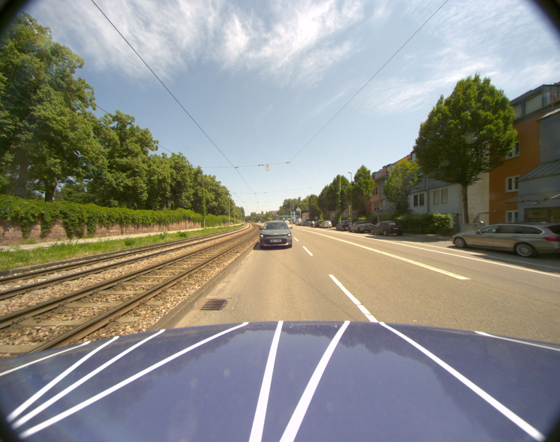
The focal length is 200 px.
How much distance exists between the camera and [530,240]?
8251 millimetres

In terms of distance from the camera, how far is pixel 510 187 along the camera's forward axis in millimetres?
16237

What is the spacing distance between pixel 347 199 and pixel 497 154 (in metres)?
22.2

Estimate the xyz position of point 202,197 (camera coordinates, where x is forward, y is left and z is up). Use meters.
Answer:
(49.09, 19.55, 6.36)

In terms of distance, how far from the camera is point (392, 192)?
84.7 feet

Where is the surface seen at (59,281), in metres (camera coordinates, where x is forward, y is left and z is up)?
(5.86, 6.59, -1.73)

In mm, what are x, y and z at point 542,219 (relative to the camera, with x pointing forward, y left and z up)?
(12859, -17095, 219)

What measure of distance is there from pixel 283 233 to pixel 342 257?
3895mm

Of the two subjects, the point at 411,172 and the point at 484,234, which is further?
the point at 411,172

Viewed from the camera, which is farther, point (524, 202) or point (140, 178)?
point (140, 178)

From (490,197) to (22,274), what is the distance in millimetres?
29006

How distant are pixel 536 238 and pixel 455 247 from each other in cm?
344

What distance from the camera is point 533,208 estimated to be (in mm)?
12365

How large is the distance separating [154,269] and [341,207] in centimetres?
4163

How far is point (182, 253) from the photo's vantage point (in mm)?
10325

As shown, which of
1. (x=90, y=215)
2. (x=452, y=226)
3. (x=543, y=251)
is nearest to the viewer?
(x=543, y=251)

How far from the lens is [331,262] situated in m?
7.67

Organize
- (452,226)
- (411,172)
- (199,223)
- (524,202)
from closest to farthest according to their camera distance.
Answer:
(524,202) < (452,226) < (411,172) < (199,223)

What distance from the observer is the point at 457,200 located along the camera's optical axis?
1985 centimetres

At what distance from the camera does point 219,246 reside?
1321 centimetres

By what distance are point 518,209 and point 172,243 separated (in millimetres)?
23974

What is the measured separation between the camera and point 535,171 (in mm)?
12998

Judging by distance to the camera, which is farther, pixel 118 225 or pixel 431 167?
pixel 118 225
